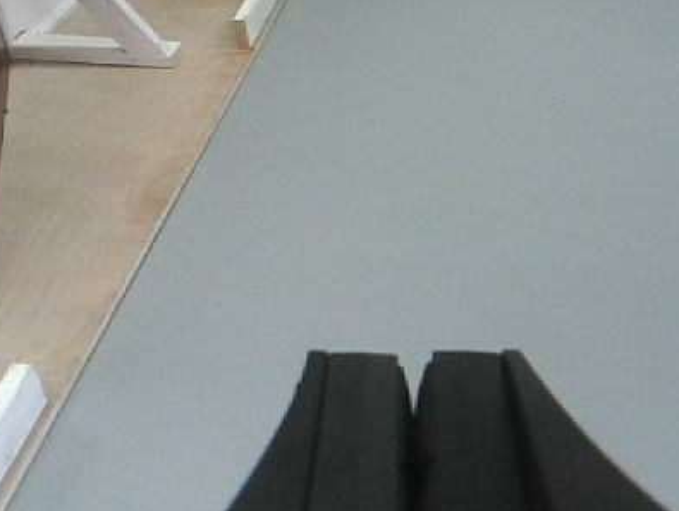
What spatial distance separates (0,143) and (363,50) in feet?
2.794

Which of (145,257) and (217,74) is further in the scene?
(217,74)

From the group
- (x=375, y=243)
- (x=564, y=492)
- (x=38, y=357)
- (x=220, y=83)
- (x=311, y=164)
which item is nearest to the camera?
(x=564, y=492)

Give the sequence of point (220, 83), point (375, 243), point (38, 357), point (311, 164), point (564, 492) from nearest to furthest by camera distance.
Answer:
1. point (564, 492)
2. point (38, 357)
3. point (375, 243)
4. point (311, 164)
5. point (220, 83)

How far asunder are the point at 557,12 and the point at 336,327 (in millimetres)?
1266

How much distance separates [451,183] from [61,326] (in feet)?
2.443

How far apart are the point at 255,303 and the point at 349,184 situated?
359mm

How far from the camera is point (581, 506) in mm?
101

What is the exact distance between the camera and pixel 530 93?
74.81 inches

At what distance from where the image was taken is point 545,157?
1.703 metres

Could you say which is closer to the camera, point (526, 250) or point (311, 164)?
point (526, 250)

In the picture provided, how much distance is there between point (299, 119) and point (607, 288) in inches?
31.25

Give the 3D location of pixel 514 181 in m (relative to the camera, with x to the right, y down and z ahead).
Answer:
(0.344, -0.145, 1.651)

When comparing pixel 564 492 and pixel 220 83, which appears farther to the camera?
pixel 220 83

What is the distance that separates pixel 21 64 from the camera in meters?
2.114

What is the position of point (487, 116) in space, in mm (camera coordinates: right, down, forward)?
(323, -305, 1836)

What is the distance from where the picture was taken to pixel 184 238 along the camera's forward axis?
1.584 metres

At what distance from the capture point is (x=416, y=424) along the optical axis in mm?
128

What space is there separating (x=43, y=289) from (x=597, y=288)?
3.033ft

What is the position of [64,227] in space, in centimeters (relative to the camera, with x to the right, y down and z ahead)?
(-50.0, -5.3, 161.6)

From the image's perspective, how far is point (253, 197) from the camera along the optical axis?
5.480 feet

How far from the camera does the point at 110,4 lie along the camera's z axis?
6.502 ft

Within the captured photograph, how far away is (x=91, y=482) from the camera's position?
3.950 ft
